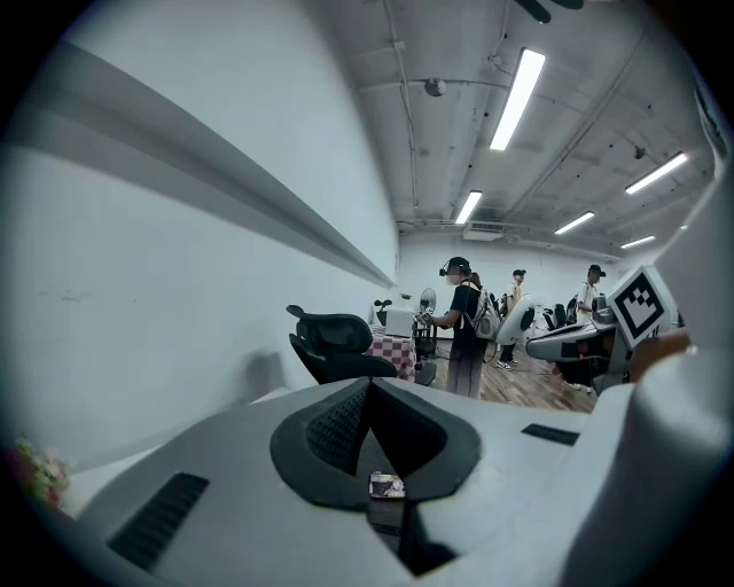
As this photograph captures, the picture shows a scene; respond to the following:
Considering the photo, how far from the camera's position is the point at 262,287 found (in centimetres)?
67.8

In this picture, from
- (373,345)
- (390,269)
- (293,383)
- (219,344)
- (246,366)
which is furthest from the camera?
(390,269)

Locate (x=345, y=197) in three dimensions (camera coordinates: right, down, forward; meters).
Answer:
(-0.154, -0.674, 1.120)

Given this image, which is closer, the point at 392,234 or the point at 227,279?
the point at 227,279

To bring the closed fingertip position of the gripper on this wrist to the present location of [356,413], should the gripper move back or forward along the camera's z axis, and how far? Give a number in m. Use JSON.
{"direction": "back", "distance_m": 0.023}

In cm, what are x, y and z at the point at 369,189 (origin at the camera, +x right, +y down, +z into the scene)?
(2.4, -114.6, 174.0)

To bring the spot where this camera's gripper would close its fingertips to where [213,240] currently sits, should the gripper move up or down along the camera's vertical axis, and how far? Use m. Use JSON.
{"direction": "up", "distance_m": 0.230}

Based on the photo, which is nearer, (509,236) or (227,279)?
(227,279)

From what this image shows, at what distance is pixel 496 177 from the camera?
7.977ft

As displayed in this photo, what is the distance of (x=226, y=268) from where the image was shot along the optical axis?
1.663 ft

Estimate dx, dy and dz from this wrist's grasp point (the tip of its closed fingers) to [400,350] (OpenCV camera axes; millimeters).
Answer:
(297, 472, 1428)

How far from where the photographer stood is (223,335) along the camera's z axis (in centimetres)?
49.6

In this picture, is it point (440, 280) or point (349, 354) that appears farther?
point (440, 280)

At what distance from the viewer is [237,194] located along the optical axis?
50.2 centimetres

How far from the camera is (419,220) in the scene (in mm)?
4253

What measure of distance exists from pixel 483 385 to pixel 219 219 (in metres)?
2.928

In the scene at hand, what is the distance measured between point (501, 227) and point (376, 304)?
394.7 cm

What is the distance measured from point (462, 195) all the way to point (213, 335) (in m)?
4.325

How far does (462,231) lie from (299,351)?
518.6 cm

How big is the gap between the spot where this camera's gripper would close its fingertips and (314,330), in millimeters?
502

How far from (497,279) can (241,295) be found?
210.72 inches

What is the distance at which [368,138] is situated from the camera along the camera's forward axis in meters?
1.609

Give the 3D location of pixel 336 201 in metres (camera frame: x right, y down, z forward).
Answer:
(-0.193, -0.573, 0.990)

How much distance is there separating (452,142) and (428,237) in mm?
2918

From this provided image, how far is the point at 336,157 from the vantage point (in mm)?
936

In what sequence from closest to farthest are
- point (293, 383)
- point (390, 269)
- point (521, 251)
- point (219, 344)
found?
point (219, 344) < point (293, 383) < point (390, 269) < point (521, 251)

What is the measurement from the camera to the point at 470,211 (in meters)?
2.926
